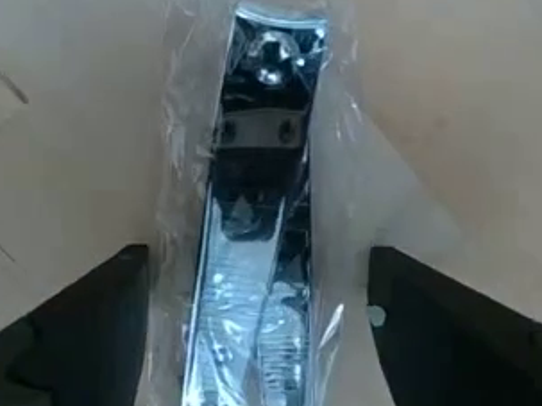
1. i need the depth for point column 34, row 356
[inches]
Roughly 2.4 inches.
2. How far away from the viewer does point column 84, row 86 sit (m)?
Roughly 0.096 metres.
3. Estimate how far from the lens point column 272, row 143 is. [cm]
Roughly 9.7 centimetres.
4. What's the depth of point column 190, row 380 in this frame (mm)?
Roughly 109 millimetres.
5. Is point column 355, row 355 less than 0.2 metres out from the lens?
Yes.
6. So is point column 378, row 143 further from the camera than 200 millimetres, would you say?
No.
